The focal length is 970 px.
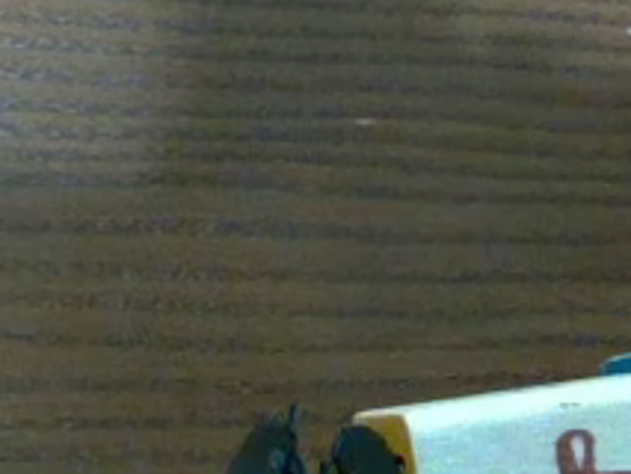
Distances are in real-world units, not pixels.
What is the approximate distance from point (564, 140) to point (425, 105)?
0.069 feet

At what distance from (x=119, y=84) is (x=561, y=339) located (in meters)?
0.070

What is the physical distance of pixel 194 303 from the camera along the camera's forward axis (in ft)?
0.417

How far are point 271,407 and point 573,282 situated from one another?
0.045 metres

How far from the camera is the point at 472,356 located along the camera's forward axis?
13.3 centimetres

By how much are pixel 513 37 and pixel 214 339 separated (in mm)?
60

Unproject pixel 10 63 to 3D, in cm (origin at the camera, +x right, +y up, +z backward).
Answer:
(-4.0, 2.3, -12.4)

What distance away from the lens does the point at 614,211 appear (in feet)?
0.452

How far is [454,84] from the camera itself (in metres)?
0.134

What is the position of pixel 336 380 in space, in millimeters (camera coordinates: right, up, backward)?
(3, -19, -130)

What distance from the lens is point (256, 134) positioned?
12.9 centimetres

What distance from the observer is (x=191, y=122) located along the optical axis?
128 millimetres

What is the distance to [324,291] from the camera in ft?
0.427

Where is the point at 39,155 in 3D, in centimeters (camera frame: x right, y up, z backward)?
(-3.6, 1.1, -12.4)

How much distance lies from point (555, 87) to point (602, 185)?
0.051 feet

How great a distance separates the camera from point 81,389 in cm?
12.4

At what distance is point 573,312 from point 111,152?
0.067 metres

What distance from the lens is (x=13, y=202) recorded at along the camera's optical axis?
0.123m
